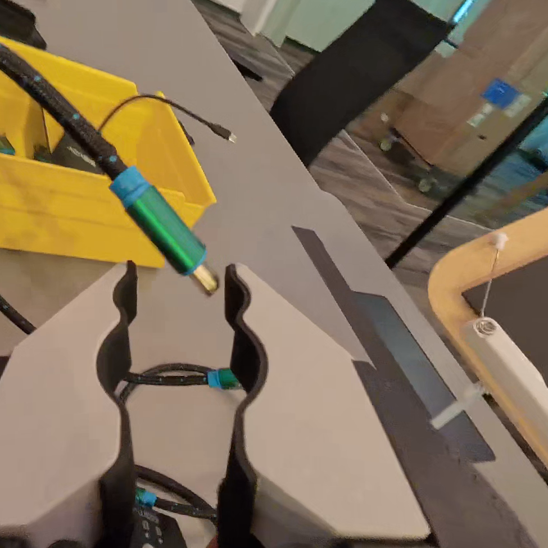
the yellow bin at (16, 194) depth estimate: 33.3 cm
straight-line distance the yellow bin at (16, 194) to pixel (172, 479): 25.1 cm
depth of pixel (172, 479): 30.4 cm
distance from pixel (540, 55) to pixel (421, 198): 108.1 cm
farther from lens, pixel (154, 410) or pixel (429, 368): pixel (429, 368)
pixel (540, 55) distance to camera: 354.7 cm
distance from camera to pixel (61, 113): 11.7 cm
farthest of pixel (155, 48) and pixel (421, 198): pixel (421, 198)
